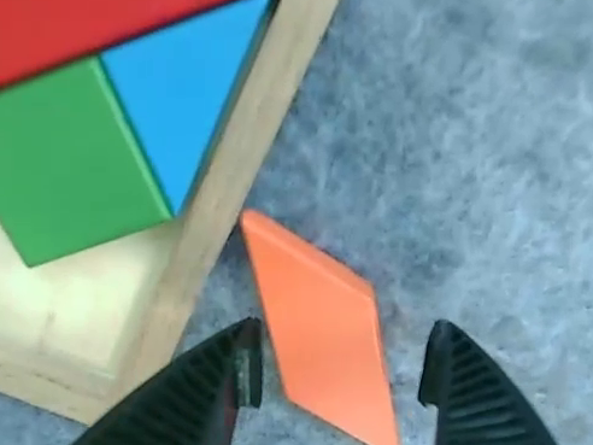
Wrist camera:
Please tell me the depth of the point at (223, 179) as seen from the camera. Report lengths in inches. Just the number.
4.5
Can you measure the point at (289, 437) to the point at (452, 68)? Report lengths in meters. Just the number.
0.102
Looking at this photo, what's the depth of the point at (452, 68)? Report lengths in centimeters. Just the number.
11.3
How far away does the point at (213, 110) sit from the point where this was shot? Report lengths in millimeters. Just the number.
109
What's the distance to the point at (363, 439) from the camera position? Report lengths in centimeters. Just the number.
13.5
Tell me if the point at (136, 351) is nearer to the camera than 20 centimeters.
Yes
